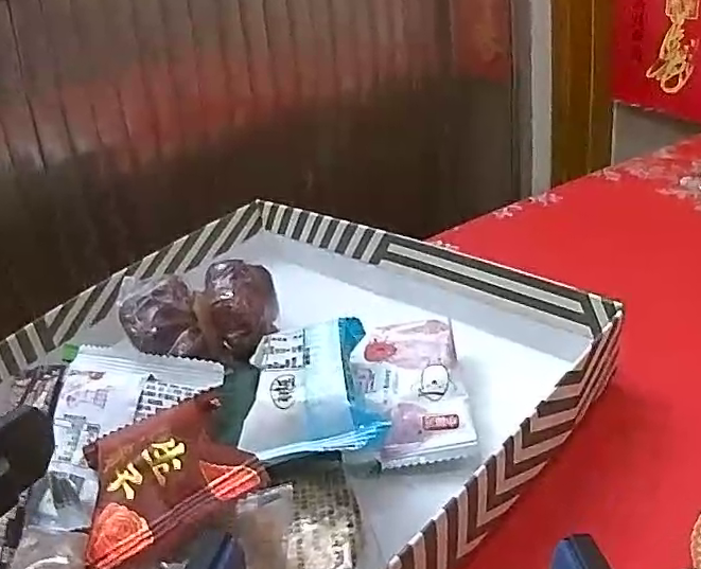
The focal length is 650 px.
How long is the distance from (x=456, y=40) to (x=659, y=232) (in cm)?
33.8

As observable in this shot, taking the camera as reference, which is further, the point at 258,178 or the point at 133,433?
the point at 258,178

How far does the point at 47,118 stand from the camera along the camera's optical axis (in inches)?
16.24

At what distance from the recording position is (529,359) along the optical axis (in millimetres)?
273

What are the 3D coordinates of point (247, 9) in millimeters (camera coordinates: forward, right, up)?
(481, -82, 220)

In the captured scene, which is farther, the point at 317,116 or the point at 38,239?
the point at 317,116

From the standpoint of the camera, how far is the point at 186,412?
0.194 meters

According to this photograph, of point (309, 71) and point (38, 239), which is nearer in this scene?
point (38, 239)

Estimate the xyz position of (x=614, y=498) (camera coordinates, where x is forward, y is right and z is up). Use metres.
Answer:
(0.206, 0.092, -0.073)

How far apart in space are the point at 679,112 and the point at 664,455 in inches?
21.58

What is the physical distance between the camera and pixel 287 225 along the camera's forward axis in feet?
1.209

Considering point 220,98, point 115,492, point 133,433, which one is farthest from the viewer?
point 220,98

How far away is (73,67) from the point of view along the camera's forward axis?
41.3 centimetres

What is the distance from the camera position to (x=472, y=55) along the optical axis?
0.648 meters

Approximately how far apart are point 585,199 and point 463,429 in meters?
0.263

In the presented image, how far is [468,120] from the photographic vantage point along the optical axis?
677 millimetres

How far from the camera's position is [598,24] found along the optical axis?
0.673m

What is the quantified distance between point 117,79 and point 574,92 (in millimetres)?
499

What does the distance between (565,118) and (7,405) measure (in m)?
0.642

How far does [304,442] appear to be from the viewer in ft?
0.636

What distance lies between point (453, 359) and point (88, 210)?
0.321 m

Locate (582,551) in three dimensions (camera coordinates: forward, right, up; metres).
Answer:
(0.099, 0.040, -0.045)

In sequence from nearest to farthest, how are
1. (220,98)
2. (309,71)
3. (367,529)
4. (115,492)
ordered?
(115,492) → (367,529) → (220,98) → (309,71)
